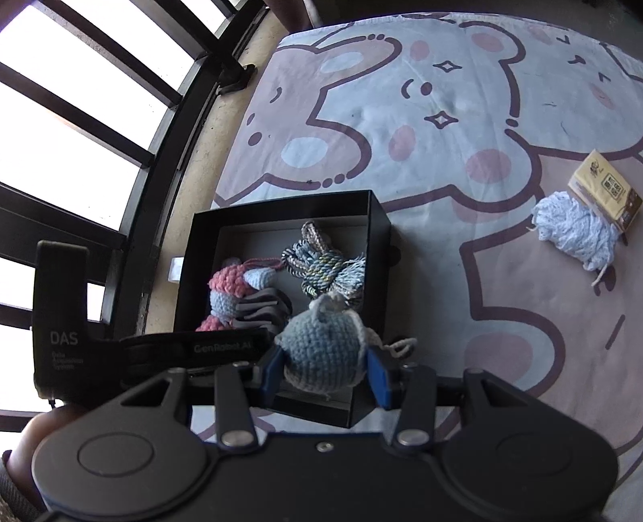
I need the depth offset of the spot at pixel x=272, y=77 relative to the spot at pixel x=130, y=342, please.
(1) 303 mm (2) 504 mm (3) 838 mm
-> (1)
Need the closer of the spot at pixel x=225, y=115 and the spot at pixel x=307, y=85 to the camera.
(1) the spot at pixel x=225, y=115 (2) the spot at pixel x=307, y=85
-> (2)
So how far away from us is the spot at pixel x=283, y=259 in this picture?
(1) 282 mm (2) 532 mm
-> (1)
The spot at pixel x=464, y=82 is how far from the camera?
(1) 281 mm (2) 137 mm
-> (1)
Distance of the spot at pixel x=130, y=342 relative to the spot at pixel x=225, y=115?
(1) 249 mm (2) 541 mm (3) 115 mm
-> (2)
